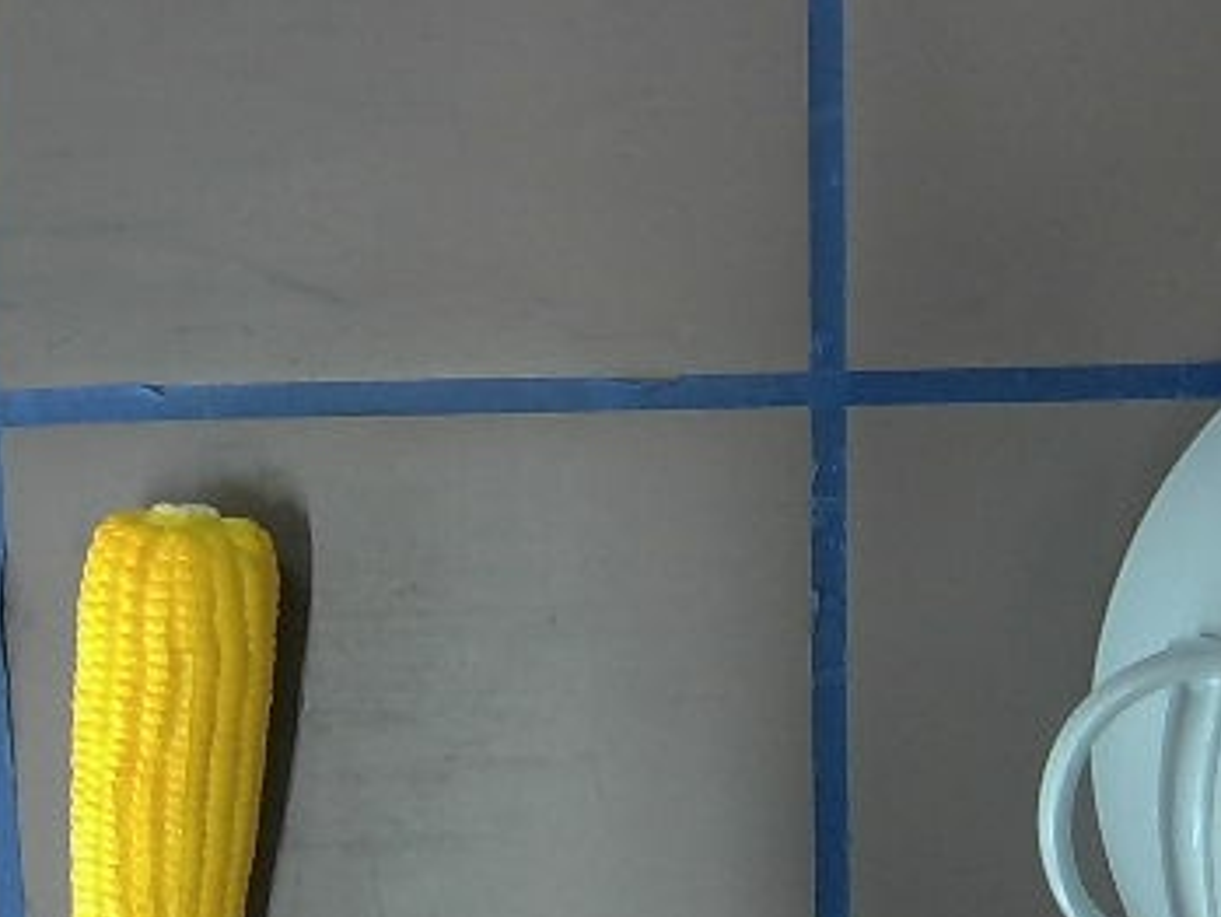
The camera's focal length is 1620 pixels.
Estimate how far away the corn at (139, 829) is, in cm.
41.8
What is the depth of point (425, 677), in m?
0.47
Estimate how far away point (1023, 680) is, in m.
0.46
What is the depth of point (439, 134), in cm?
44.9
